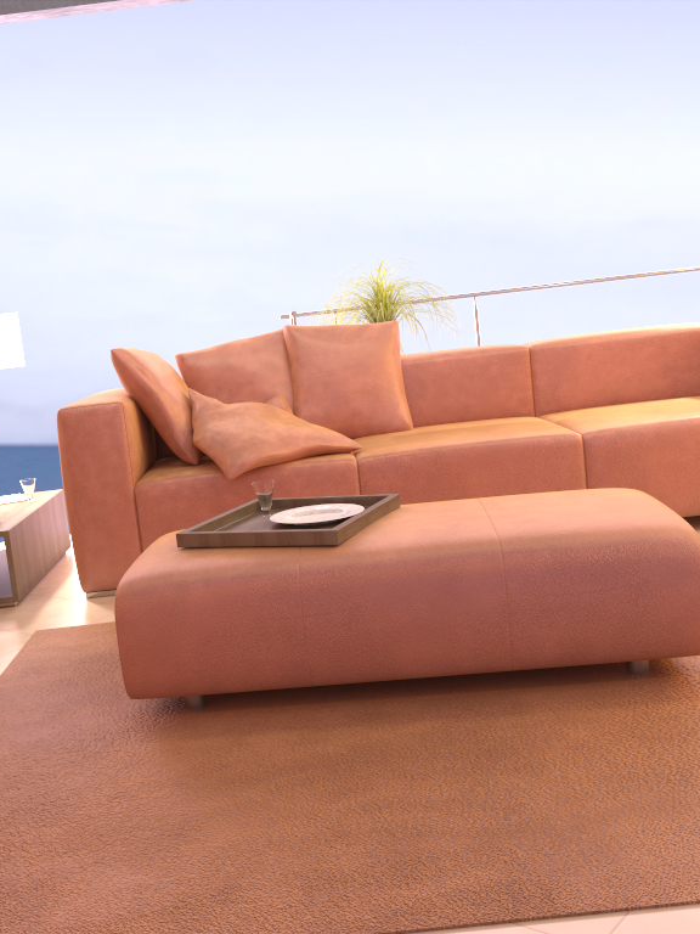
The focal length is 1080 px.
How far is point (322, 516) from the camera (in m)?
2.71
